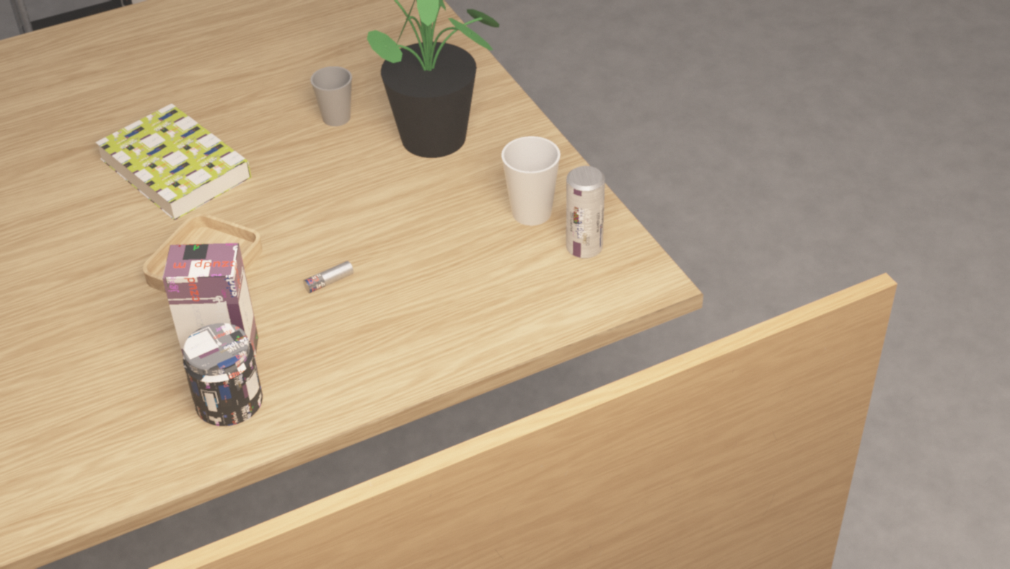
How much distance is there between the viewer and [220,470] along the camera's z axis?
1763mm

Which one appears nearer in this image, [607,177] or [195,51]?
[195,51]

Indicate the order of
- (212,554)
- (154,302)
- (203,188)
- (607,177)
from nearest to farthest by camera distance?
(212,554), (154,302), (203,188), (607,177)

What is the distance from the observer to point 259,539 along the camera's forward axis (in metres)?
1.32

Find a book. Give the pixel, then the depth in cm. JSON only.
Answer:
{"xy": [174, 161], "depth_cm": 215.7}

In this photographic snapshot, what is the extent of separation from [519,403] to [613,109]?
971 mm

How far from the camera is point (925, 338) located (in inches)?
112.28

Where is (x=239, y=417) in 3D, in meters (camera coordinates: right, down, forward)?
(-0.339, 0.170, 1.803)

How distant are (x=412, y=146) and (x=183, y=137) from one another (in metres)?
0.36

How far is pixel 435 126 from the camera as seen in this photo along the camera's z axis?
2.14 metres

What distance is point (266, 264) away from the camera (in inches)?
80.07

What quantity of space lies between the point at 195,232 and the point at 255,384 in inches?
14.79

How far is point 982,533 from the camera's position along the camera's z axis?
8.215ft

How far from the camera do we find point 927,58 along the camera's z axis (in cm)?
354.8

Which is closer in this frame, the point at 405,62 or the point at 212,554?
the point at 212,554

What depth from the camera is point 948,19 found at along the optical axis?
367.1 centimetres

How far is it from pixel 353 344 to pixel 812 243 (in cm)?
145.3

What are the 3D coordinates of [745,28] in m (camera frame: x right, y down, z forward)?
(0.624, -0.663, 3.665)
